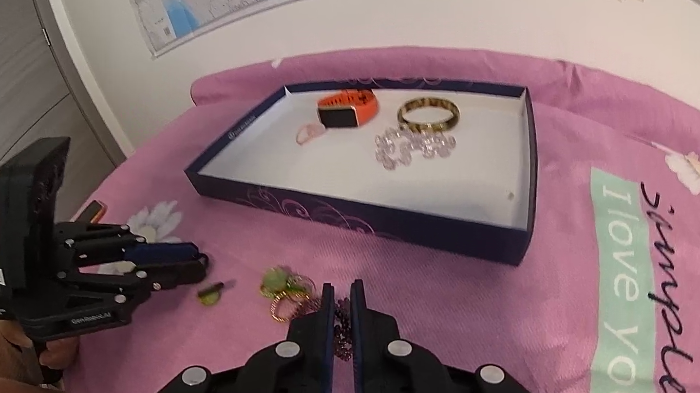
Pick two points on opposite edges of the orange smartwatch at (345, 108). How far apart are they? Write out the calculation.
Actual size ≈ 6.2 cm
Opposite edges: (317, 109), (378, 107)
Size in pixels = √((378 - 317)² + (109 - 107)²) = 61 px
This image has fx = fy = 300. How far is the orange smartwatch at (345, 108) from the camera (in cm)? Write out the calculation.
Depth = focal length · actual size / size in pixels = 300 · 6.2 / 61 = 30.5 cm
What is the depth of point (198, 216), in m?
0.26
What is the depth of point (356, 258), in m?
0.19
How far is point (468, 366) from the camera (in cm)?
12.2
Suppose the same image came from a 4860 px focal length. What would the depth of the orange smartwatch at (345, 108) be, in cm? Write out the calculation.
Depth = focal length · actual size / size in pixels = 4860 · 6.2 / 61 = 494.0 cm
